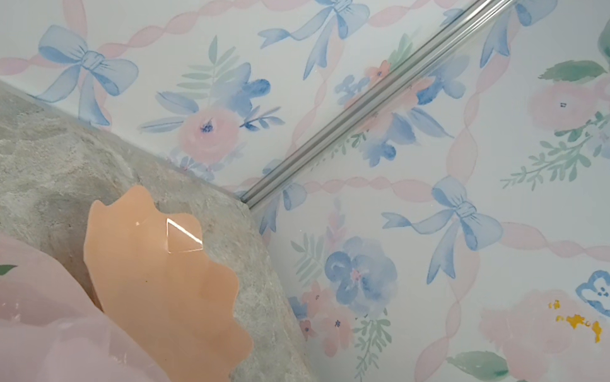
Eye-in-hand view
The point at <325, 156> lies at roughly 38.9 in from the camera.
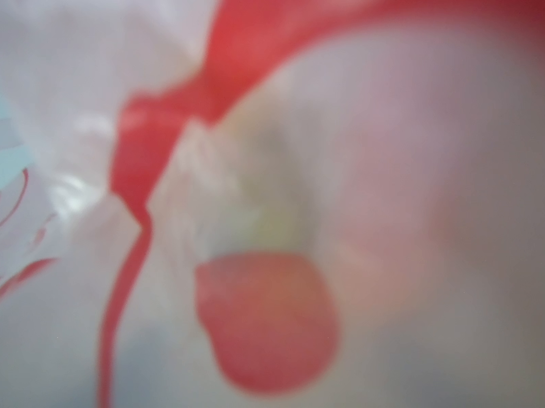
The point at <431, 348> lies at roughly 4.5 in from the camera.
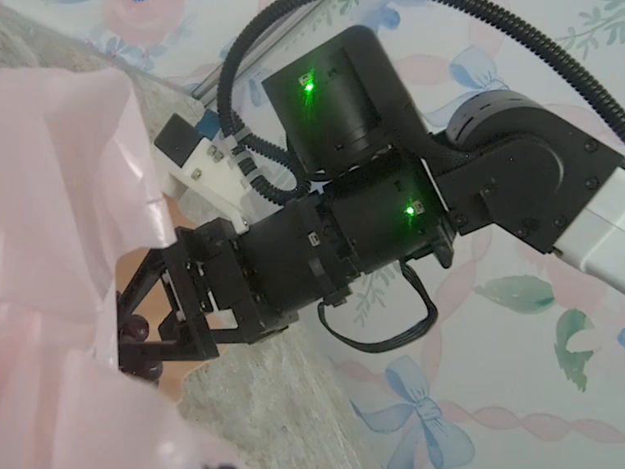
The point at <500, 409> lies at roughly 30.8 in from the camera.
